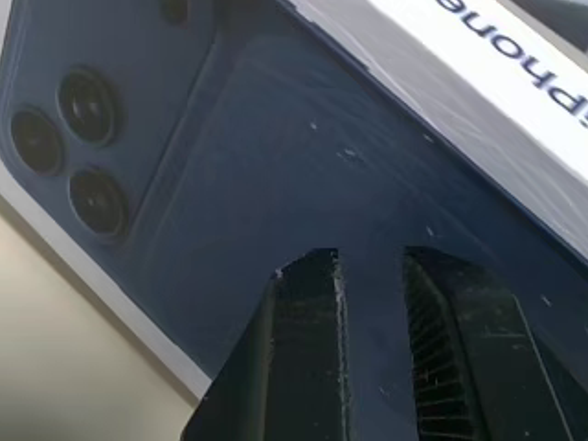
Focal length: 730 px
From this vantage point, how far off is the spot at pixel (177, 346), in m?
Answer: Looks like 0.160 m.
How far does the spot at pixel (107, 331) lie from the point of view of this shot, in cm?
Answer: It's about 16.7 cm away.
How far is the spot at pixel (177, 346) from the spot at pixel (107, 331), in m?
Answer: I get 0.019 m.
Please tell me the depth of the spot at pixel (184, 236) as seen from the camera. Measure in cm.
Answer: The depth is 14.1 cm.
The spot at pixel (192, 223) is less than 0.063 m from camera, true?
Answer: nope
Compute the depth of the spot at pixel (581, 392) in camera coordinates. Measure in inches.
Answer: Around 2.7 in.
